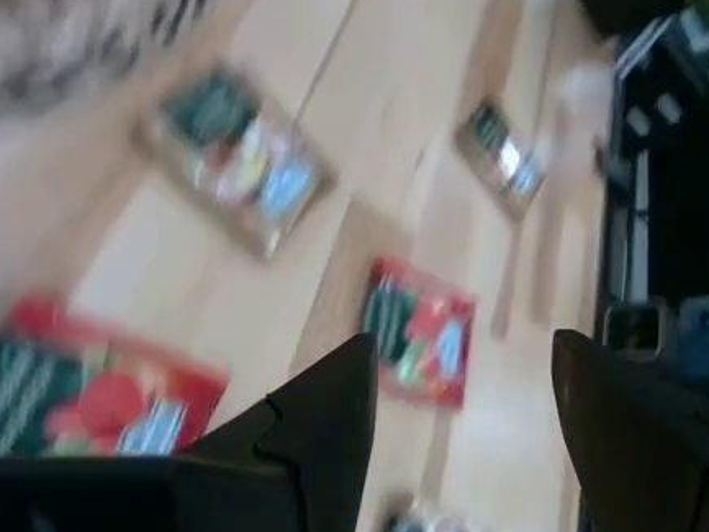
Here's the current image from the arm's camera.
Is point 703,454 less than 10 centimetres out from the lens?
Yep

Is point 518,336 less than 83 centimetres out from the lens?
Yep

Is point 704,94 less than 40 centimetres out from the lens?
Nope

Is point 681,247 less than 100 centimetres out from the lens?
Nope

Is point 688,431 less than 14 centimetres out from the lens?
Yep

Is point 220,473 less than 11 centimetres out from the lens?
Yep

